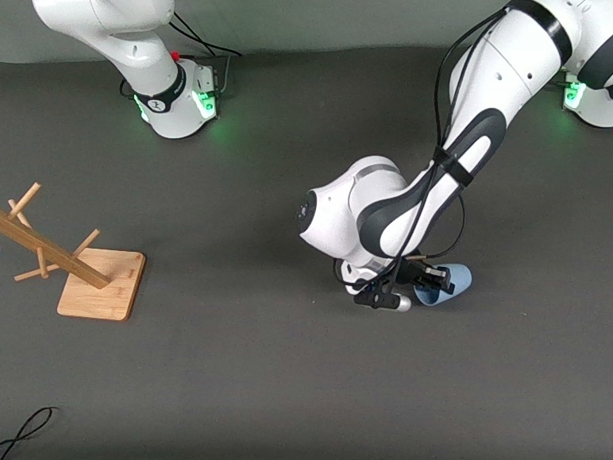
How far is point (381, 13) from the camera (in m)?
1.253
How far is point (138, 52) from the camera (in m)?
1.048
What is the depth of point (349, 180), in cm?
76.8
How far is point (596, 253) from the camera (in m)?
1.115
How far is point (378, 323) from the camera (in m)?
1.084
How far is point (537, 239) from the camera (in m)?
1.134
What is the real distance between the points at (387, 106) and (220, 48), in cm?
48.0
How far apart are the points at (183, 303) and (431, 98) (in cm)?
75.6
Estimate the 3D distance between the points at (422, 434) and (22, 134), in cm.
121.2
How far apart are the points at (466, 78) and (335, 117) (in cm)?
62.3
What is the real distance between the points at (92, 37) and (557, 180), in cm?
100.1
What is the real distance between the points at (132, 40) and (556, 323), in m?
1.035
